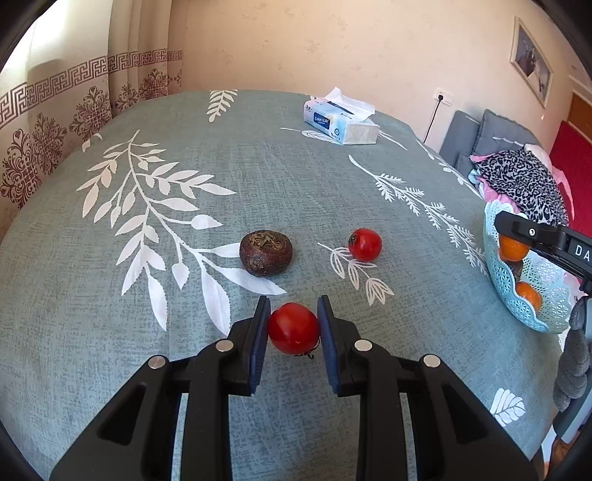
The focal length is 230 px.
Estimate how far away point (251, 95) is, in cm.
43.1
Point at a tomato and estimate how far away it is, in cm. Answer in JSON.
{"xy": [293, 328], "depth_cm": 10.2}
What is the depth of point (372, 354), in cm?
6.9
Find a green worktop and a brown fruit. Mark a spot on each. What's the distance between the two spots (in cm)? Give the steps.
Green worktop: at (258, 177), depth ≈ 25.3 cm
Brown fruit: at (265, 252), depth ≈ 15.8 cm
Gap across the image ≈ 8.5 cm
Depth gap = 25.3 - 15.8 = 9.5 cm
Total distance = √(gap across the image² + depth gap²) = √(8.5² + 9.5²) = 12.7 cm
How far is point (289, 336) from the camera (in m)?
0.10
